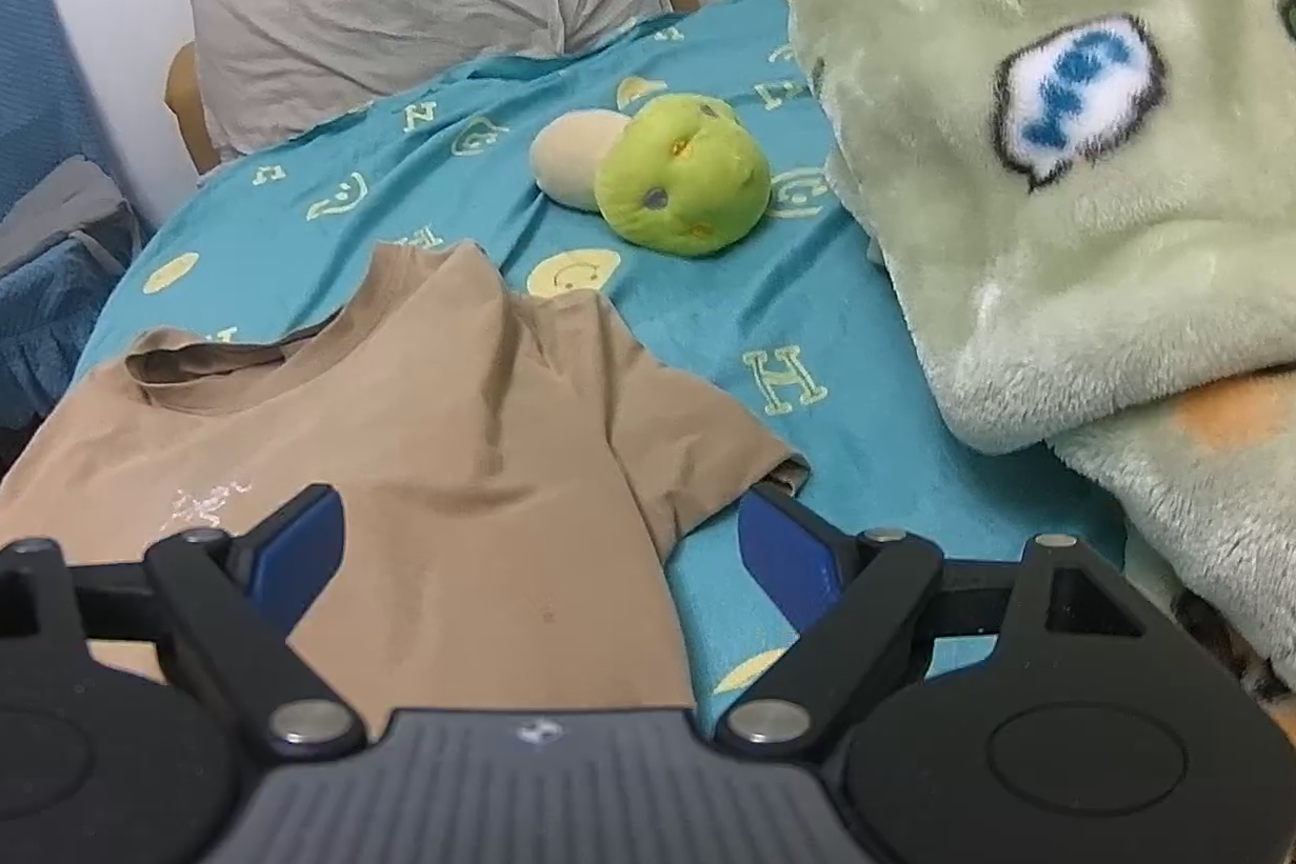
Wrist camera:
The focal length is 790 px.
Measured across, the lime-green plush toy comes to 0.101 m.
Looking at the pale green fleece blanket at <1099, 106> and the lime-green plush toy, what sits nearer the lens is the pale green fleece blanket.
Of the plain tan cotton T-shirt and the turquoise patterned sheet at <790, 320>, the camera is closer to the plain tan cotton T-shirt.
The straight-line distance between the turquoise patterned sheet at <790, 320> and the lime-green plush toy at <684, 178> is 0.124 m.
